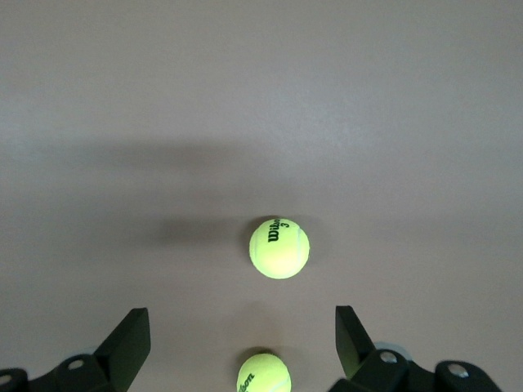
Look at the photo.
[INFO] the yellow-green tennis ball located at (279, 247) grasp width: 64 millimetres.
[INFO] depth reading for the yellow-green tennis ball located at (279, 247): 334 millimetres.
